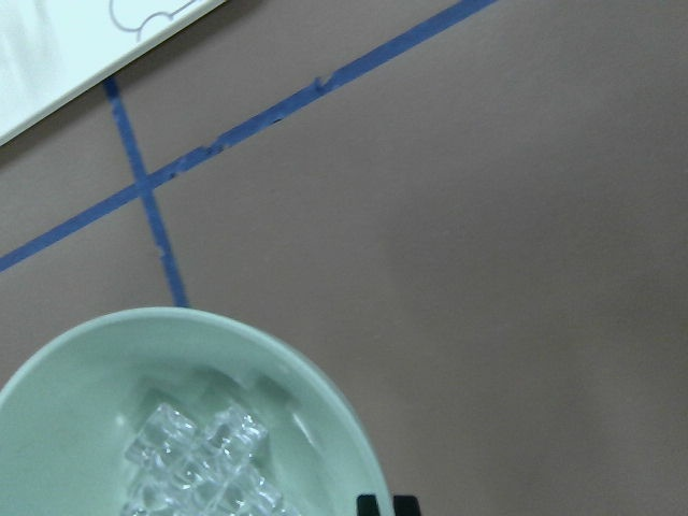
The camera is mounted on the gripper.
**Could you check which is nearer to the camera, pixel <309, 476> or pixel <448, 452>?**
pixel <309, 476>

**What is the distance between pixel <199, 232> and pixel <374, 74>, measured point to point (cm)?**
14.1 centimetres

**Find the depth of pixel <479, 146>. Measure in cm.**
26.2 centimetres

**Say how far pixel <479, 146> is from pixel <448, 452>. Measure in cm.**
16.1 centimetres

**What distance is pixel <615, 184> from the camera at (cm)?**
24.3 centimetres

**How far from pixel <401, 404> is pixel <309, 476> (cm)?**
8.2 centimetres

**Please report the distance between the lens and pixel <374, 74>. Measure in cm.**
27.9 centimetres

